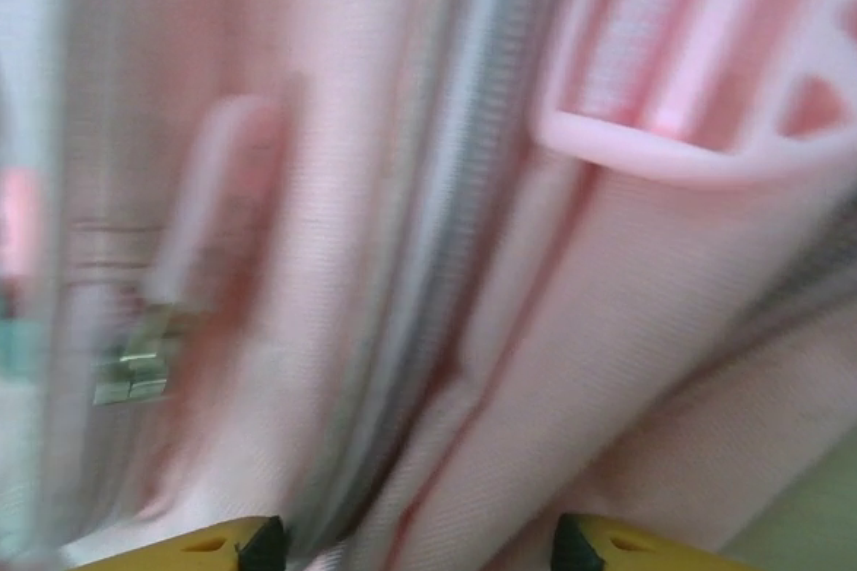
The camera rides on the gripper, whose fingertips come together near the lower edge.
tool-frame planar TCP move to the long zipper located at (447, 237) (cm) ... right by 0, then up by 5
